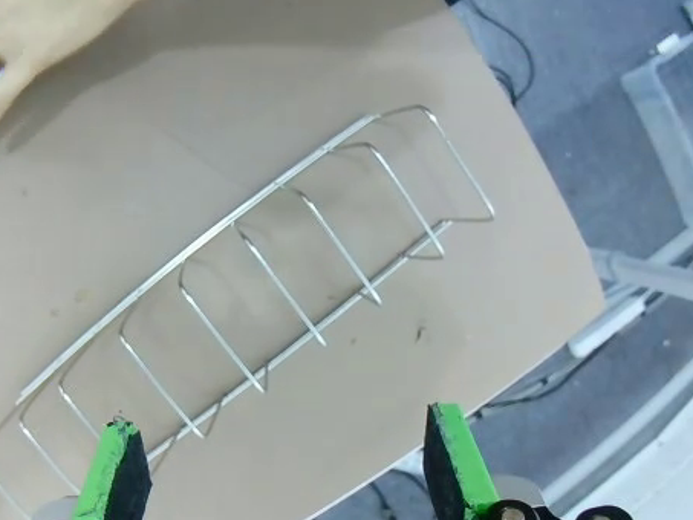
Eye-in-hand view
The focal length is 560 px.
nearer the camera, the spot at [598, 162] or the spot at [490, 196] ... The spot at [490, 196].
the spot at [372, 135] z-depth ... 355 mm.
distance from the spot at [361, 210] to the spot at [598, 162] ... 1061 mm.
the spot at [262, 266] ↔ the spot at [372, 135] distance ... 110 mm.
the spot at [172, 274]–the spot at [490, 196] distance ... 215 mm.
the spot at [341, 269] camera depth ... 350 mm.
